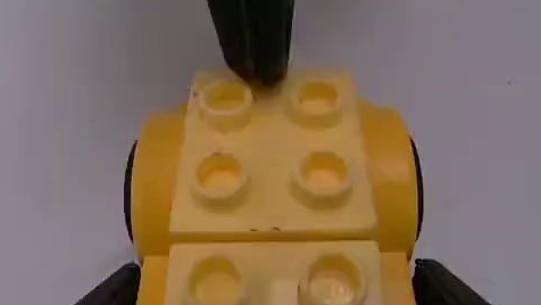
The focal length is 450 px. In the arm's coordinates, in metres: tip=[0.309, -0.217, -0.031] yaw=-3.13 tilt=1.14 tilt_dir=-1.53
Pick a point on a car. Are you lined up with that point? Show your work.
Car: pixel (274, 189)
Where the gripper would land, going straight down: (281, 287)
Gap right in the picture ≈ 0.002 m
Gap up in the picture ≈ 0.004 m
Picture right, in the arm's axes = (cos(yaw), sin(yaw)) = (cos(-3.13), sin(-3.13)) = (-1.000, -0.012)
Picture up, in the arm's axes = (-sin(yaw), cos(yaw)) = (0.012, -1.000)
Move = gap right × picture right + gap up × picture up = 0.002 × (-1.000, -0.012) + 0.004 × (0.012, -1.000) = (-0.002, -0.004) m
Target = tip + move = (0.309, -0.217) + (-0.002, -0.004) = (0.307, -0.221) m
Length of the move = √((-0.002)² + (-0.004)²) = 0.004 m
Lined up (within 0.02 m)? 0.004 < 0.02, so yes
